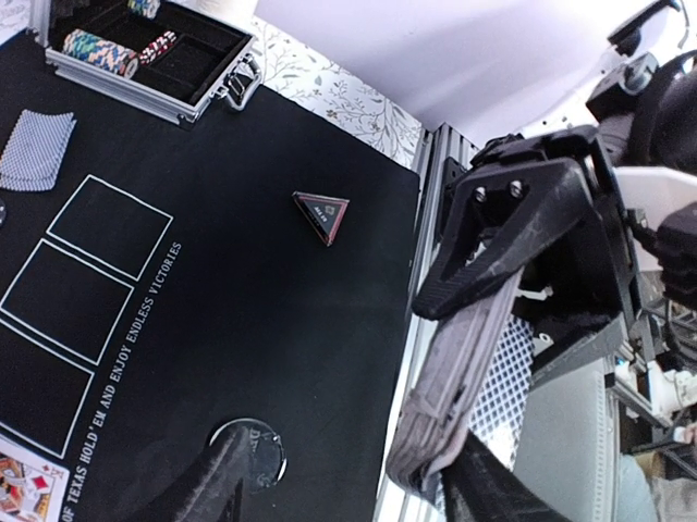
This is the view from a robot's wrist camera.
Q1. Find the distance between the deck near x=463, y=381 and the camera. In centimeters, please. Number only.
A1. 9.2

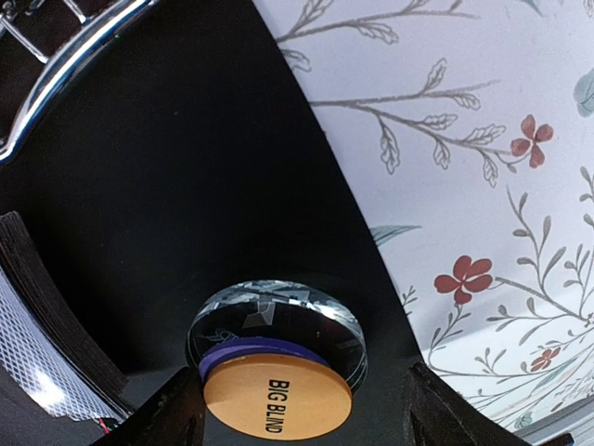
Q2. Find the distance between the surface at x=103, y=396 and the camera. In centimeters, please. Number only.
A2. 8.5

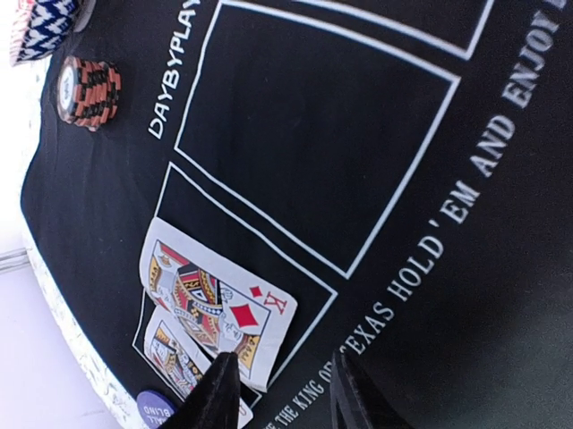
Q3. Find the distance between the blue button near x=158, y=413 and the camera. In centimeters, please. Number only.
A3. 18.0

